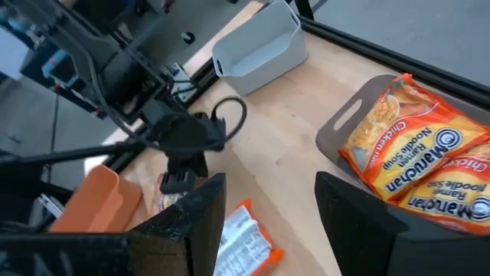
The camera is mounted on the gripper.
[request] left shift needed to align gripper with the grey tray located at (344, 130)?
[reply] Nope.
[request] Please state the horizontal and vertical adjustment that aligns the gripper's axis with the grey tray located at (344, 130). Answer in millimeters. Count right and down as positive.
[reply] 134, 58
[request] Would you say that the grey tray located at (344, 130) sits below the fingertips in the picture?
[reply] Nope.
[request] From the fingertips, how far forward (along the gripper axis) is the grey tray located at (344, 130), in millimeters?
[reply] 247
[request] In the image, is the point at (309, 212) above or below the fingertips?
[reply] Below.
